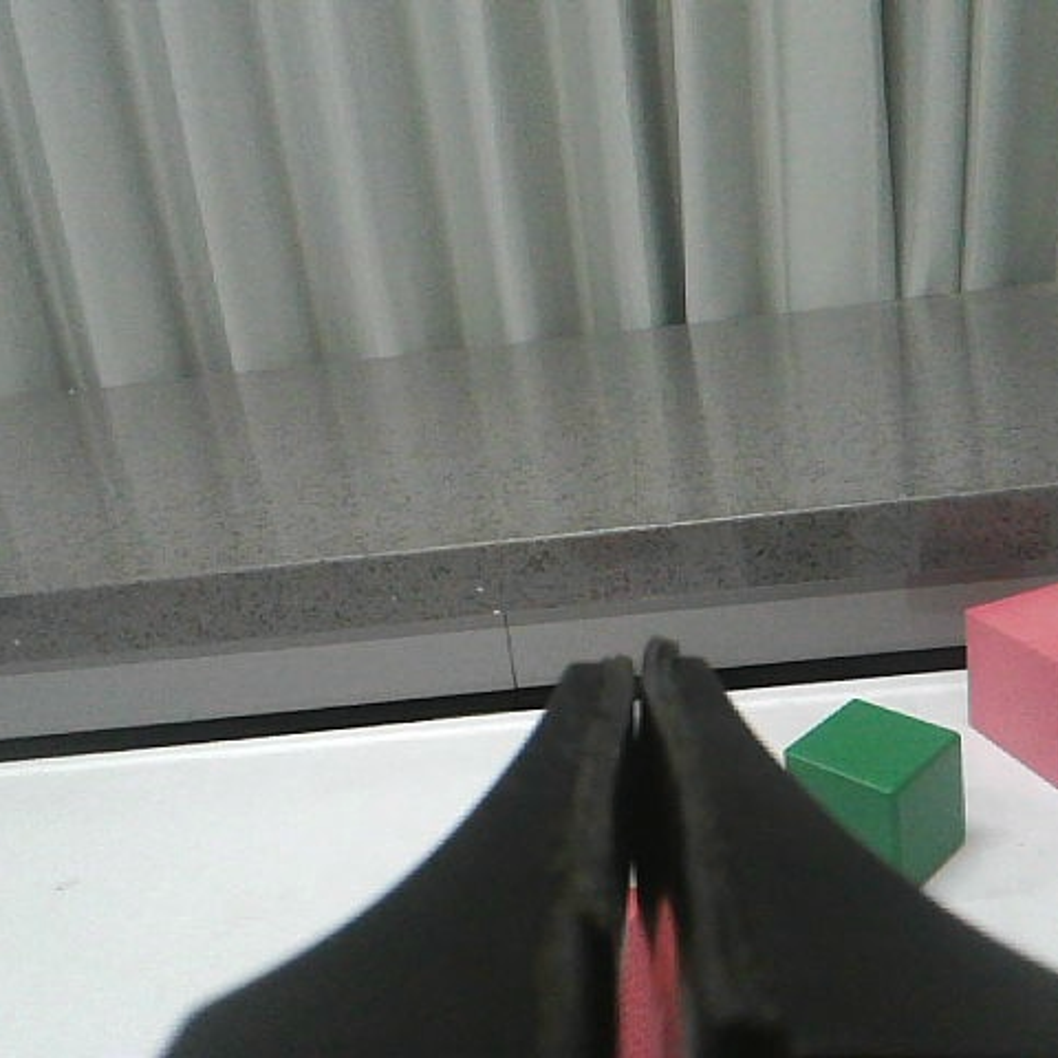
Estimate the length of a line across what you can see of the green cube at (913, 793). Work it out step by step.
True size ≈ 6.8 cm
Edge pixels: (834, 714), (962, 842)
Size in pixels = sqrt((962 - 834)^2 + (842 - 714)^2) = 181 px
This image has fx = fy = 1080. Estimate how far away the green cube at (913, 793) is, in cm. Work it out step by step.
Distance = focal length * true size / size in pixels = 1080 * 6.8 / 181 = 40.6 cm
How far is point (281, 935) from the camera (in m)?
0.43
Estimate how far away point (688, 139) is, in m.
1.09
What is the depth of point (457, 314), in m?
1.18
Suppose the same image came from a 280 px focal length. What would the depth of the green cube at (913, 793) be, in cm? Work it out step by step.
Distance = focal length * true size / size in pixels = 280 * 6.8 / 181 = 10.5 cm
